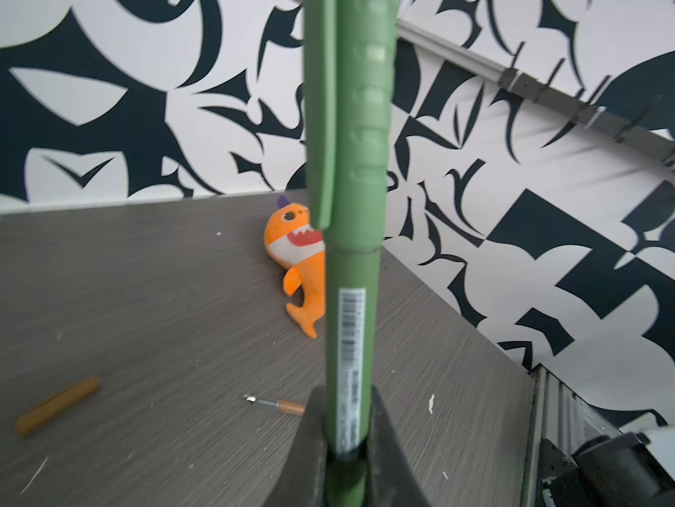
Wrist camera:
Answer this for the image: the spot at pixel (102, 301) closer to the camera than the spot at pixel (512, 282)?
yes
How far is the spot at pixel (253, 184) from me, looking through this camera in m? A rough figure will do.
0.72 m
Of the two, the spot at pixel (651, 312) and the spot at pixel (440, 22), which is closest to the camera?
the spot at pixel (651, 312)
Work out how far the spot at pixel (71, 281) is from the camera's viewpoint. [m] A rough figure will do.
0.36 m
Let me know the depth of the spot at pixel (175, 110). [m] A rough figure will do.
0.50 m
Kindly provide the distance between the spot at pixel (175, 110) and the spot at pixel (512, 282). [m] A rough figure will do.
0.78 m
